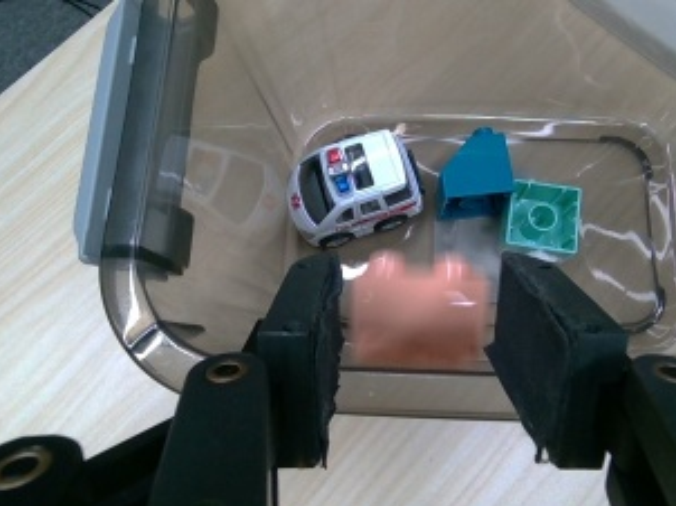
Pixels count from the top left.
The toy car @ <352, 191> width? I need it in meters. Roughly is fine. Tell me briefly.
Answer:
Edge to edge, the toy car @ <352, 191> spans 0.06 meters.
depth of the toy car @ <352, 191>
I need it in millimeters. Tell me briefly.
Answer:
The toy car @ <352, 191> sits 212 millimeters from the camera.
